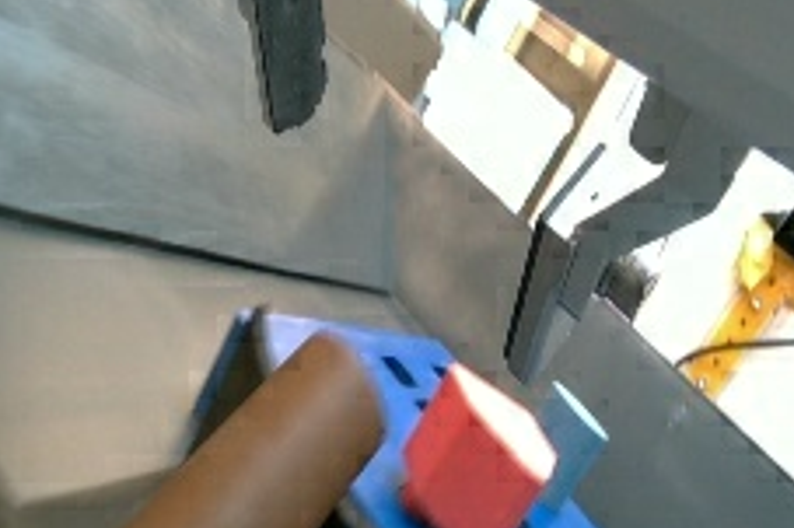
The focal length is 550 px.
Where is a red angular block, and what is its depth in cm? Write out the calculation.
Pixel: (477, 459)
Opposite edges: (411, 439), (522, 513)
Apparent size = √((522 − 411)² + (513 − 439)²) = 133 px
Real size ≈ 5.3 cm
Depth = focal length × real size / apparent size = 550 × 5.3 / 133 = 21.9 cm
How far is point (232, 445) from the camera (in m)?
0.16
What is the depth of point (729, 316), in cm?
57.3
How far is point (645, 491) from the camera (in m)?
0.53
